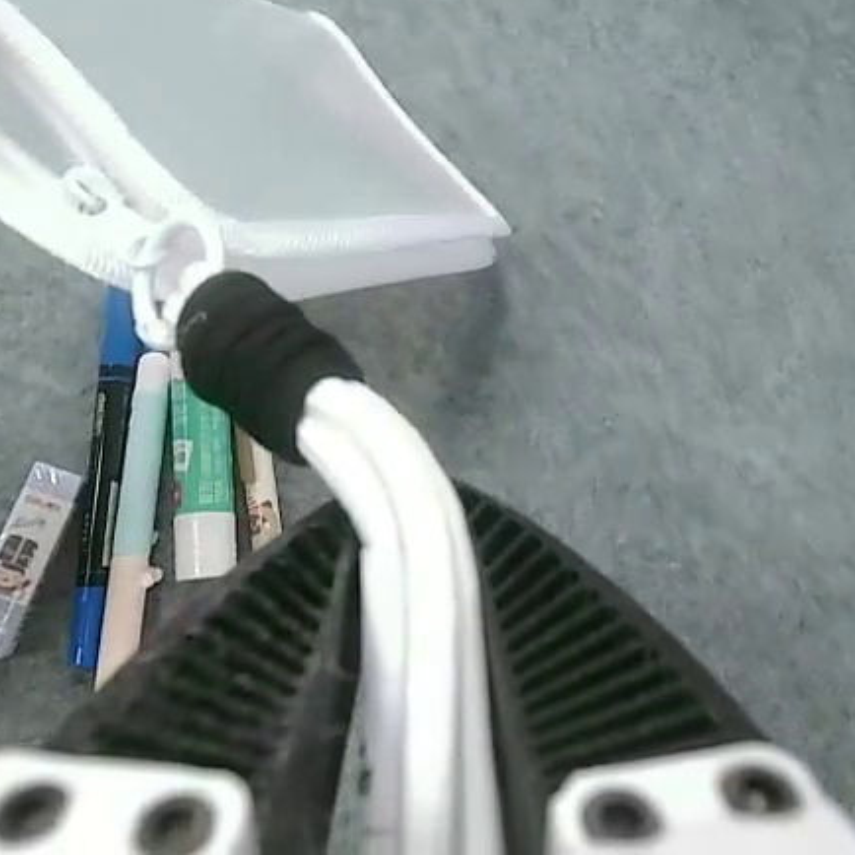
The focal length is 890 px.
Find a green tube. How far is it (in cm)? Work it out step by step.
Pixel: (201, 471)
Edge pixels: (174, 479), (235, 478)
Span in the image = sqrt((235 - 174)**2 + (479 - 478)**2) = 61 px
Physical span ~ 1.9 cm
Distance = focal length * physical span / span in the image = 890 * 1.9 / 61 = 27.7 cm
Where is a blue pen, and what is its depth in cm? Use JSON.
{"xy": [103, 483], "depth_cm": 29.1}
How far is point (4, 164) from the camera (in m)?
0.166
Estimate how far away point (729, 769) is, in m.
0.079
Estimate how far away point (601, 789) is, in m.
0.077
